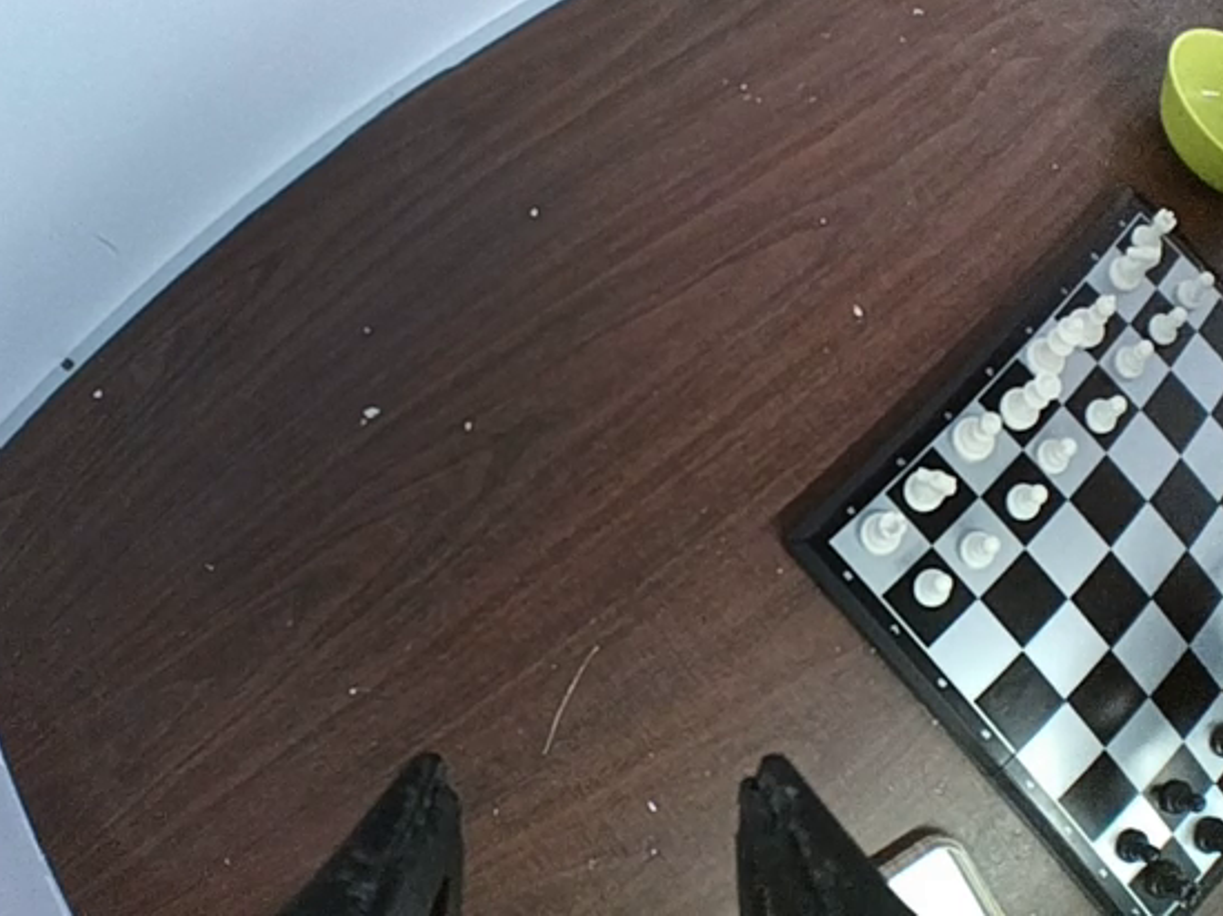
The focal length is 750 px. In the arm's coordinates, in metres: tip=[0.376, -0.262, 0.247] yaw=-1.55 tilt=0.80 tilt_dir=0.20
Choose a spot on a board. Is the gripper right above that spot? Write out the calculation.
Board: pixel (1084, 661)
Going straight down, the gripper lands at: (695, 707)
Gap right in the image ≈ 0.175 m
Gap up in the image ≈ 0.004 m
Image right, in the arm's axes = (cos(yaw), sin(yaw)) = (cos(-1.55), sin(-1.55)) = (0.021, -1.000)
Image up, in the arm's axes = (-sin(yaw), cos(yaw)) = (1.000, 0.021)
Move = gap right * image right + gap up * image up = 0.175 * (0.021, -1.000) + 0.004 * (1.000, 0.021) = (0.008, -0.175) m
Goal = tip + move = (0.376, -0.262) + (0.008, -0.175) = (0.384, -0.437) m
Length of the move = sqrt(0.008^2 + (-0.175)^2) = 0.175 m
Lined up (within 0.02 m)? 0.175 >= 0.02, so no
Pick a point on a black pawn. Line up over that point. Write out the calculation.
Black pawn: pixel (1177, 799)
Going straight down, the gripper lands at: (695, 707)
Gap right in the image ≈ 0.223 m
Gap up in the image ≈ -0.067 m
Image right, in the arm's axes = (cos(yaw), sin(yaw)) = (cos(-1.55), sin(-1.55)) = (0.021, -1.000)
Image up, in the arm's axes = (-sin(yaw), cos(yaw)) = (1.000, 0.021)
Move = gap right * image right + gap up * image up = 0.223 * (0.021, -1.000) + (-0.067) * (1.000, 0.021) = (-0.062, -0.224) m
Goal = tip + move = (0.376, -0.262) + (-0.062, -0.224) = (0.314, -0.486) m
Length of the move = sqrt((-0.062)^2 + (-0.224)^2) = 0.232 m
Lined up to begin with (within 0.02 m)? 0.232 >= 0.02, so no
